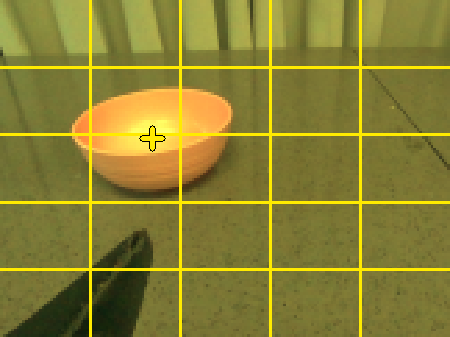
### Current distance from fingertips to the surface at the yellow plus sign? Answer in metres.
0.318m

